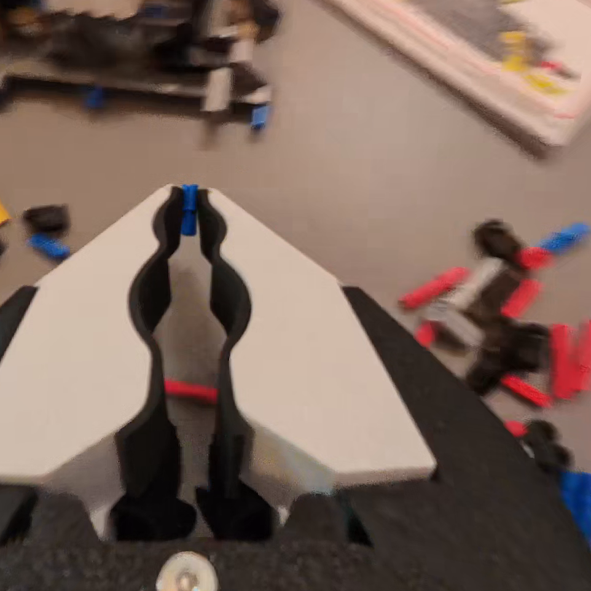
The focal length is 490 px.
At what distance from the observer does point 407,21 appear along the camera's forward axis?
0.636ft

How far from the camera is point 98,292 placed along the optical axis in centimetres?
8.9

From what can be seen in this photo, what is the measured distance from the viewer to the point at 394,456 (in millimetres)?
72

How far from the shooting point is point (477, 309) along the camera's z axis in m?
0.18

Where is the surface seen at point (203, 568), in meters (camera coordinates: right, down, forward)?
(-0.011, 0.028, 0.054)

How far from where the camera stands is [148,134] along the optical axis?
0.589 feet

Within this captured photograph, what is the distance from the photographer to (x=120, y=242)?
0.10 m

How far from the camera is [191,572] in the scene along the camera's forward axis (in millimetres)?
54

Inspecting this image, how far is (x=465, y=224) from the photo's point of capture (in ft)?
0.62

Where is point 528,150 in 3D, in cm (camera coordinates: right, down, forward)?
(8.0, -5.4, 19.5)

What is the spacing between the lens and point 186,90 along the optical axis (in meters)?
0.17
